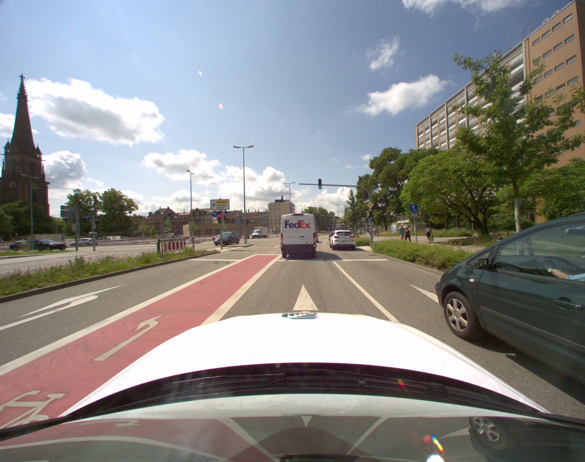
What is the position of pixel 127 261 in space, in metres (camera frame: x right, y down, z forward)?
(-6.95, 1.28, 8.97)

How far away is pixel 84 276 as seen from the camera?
6927 millimetres

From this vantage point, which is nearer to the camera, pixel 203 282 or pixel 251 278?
pixel 203 282

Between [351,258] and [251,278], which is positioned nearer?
[251,278]

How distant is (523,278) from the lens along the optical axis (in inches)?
87.1

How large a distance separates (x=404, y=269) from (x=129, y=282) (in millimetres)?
9257

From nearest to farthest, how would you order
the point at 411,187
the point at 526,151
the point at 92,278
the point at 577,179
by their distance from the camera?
the point at 526,151 → the point at 92,278 → the point at 577,179 → the point at 411,187

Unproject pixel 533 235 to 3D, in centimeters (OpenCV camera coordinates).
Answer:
(238, 6, 220)

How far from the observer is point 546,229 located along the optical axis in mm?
2099

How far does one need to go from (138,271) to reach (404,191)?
2008 centimetres

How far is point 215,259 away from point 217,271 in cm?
409

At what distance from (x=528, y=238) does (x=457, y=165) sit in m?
5.45

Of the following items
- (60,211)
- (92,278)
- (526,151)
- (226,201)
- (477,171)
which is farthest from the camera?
(60,211)

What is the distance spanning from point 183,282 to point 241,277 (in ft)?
5.76

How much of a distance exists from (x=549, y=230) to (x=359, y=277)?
5.25 metres

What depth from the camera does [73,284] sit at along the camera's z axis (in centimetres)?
630

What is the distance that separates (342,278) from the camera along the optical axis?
704 cm

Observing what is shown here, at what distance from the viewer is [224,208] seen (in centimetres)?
1985

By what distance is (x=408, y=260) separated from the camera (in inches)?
398

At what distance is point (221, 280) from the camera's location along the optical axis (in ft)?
23.0

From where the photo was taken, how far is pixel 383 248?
13.1 metres

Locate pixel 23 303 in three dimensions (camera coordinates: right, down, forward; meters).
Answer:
(-5.89, 1.58, 4.73)
